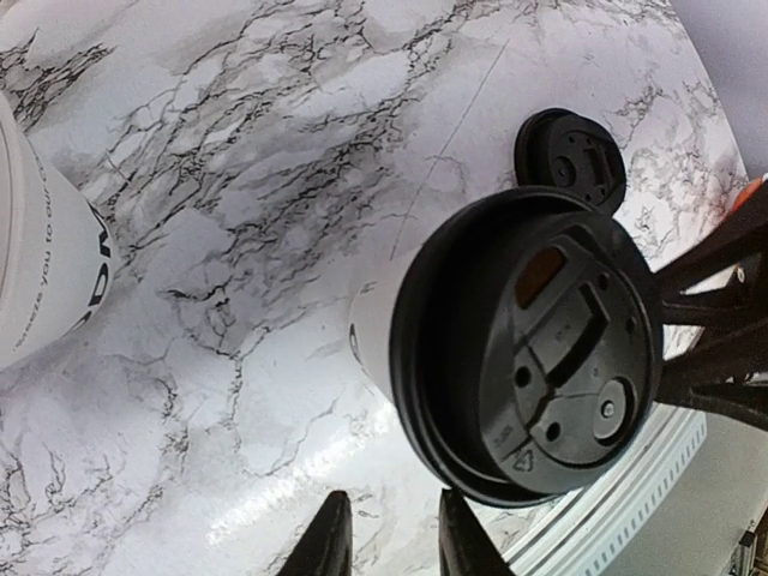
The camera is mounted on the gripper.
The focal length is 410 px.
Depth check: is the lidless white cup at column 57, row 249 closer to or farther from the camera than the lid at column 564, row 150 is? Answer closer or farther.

Closer.

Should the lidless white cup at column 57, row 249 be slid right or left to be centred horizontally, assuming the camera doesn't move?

Right.

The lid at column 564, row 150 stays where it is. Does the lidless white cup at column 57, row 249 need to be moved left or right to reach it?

Right.

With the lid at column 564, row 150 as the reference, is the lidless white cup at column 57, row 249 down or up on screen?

Down.

